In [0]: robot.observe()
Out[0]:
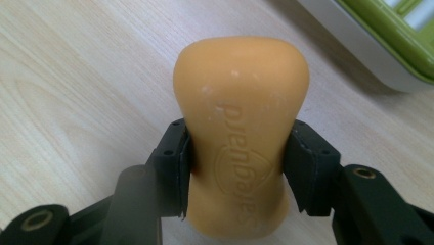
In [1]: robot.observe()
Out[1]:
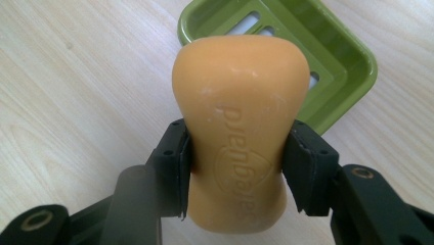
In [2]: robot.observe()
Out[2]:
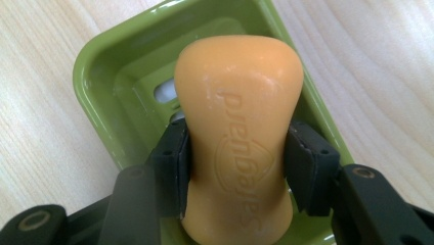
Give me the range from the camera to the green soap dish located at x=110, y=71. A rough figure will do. 4 inches, roughly.
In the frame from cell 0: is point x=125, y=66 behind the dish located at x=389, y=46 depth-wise Yes
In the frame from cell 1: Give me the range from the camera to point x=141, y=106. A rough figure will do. 7 inches.
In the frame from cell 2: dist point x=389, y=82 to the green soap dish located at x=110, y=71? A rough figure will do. Estimated: 6 inches.
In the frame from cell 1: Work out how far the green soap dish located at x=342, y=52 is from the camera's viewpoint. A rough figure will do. I'd say 6 inches.
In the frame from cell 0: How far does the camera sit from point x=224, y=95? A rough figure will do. The camera is 3 inches from point x=224, y=95.
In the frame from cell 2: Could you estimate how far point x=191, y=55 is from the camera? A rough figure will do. That's 3 inches.
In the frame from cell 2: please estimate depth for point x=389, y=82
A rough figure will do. The camera is 5 inches from point x=389, y=82.
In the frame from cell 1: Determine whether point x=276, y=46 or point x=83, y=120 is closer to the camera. Point x=276, y=46, it seems.
